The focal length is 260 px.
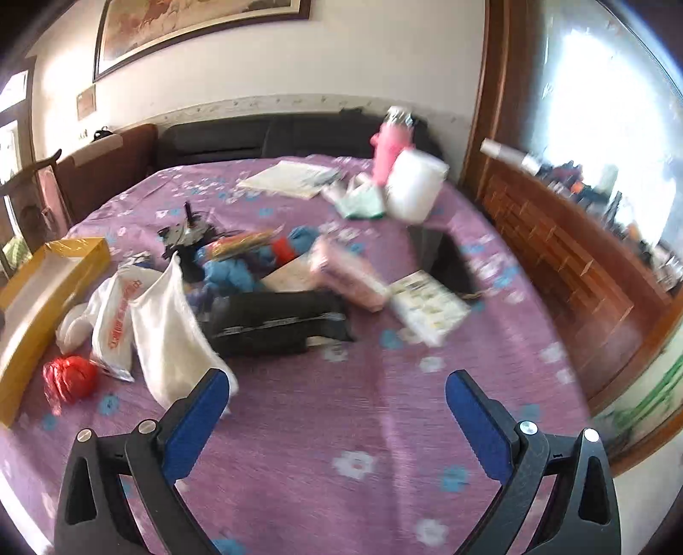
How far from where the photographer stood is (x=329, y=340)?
9.06 inches

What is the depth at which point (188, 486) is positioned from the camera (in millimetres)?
120

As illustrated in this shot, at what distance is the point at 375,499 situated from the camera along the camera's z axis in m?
0.131

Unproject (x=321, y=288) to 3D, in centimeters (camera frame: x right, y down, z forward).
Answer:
(-1.4, -0.6, 23.6)

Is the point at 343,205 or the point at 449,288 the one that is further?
the point at 343,205

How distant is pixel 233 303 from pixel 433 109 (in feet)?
6.068

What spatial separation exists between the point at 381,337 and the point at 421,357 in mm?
41

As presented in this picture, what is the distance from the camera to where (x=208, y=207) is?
0.420 metres

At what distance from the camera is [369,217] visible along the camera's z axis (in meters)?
0.392

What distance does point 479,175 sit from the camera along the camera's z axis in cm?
123.0

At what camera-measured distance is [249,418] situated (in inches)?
6.67

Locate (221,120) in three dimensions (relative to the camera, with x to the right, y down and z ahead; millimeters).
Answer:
(-737, -1108, 1279)

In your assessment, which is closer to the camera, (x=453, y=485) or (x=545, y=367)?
(x=453, y=485)

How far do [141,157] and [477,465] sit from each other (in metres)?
2.102

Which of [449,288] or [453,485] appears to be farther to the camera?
[449,288]

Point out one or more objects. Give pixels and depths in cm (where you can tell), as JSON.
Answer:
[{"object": "pink bottle", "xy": [391, 143], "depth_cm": 48.0}, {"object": "wooden cabinet", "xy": [568, 265]}, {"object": "booklet", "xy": [427, 308], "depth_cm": 23.5}, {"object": "white tub", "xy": [414, 188], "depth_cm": 37.3}, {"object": "dark headboard", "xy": [256, 137], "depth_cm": 131.2}, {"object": "crumpled red plastic bag", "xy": [68, 378]}]

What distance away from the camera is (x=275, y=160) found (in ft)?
2.158

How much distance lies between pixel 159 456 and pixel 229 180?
2.015 feet
